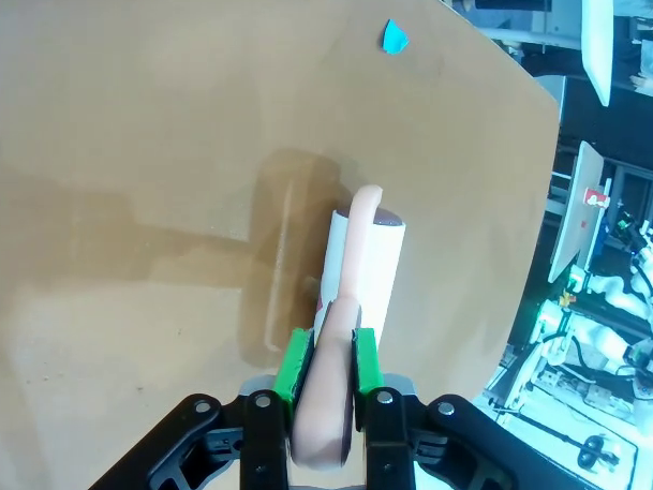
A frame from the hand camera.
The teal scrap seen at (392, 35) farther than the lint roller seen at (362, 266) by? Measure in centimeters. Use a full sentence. The distance from the camera to the teal scrap seen at (392, 35) exceeds that to the lint roller seen at (362, 266) by 3.5 centimetres.
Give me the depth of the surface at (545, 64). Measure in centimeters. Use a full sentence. Along the camera's viewing axis, the surface at (545, 64) is 196.4 centimetres out.
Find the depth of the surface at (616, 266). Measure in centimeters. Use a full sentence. From the viewpoint of this photo, the surface at (616, 266) is 341.8 centimetres away.
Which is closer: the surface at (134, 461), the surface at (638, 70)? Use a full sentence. Measured from the camera, the closer of the surface at (134, 461) and the surface at (638, 70) is the surface at (134, 461).
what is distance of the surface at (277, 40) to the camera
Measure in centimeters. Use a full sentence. Measured from the camera, the surface at (277, 40) is 17.3 centimetres away.
